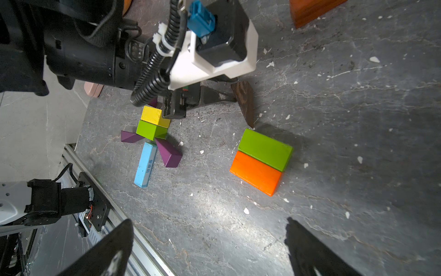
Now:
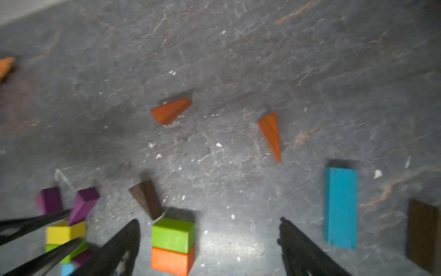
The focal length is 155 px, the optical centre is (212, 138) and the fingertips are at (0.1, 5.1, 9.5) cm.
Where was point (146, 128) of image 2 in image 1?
[265, 32]
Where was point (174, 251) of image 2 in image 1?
[264, 164]
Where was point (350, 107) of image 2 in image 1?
out of view
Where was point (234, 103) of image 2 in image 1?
out of view
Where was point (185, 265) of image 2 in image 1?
[274, 184]
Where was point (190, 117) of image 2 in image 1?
[337, 19]
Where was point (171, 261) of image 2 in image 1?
[257, 172]
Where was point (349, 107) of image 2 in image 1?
out of view
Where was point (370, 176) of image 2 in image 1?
out of view
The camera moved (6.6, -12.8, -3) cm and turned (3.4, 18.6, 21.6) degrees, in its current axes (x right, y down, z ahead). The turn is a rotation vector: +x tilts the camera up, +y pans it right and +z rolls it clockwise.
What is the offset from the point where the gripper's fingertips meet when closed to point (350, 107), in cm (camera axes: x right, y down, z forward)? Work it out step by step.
Same point in image 1: out of view, so can't triangulate
Depth ≈ 20.7 cm
Right of the camera ≈ 18.5 cm
Down from the camera ≈ -3.9 cm
Offset = (right, down, depth) - fingertips = (18.5, -3.9, 20.7) - (0.1, 5.1, 9.5) = (18.4, -9.0, 11.2) cm
Would closing now pinch that exact spot? no
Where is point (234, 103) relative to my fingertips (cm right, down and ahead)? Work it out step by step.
Same point in image 1: out of view, so can't triangulate
Depth ≈ 24.6 cm
Right of the camera ≈ 3.5 cm
Down from the camera ≈ -5.2 cm
Offset = (right, down, depth) - fingertips = (3.5, -5.2, 24.6) - (0.1, 5.1, 9.5) = (3.4, -10.3, 15.1) cm
Would closing now pinch that exact spot? no
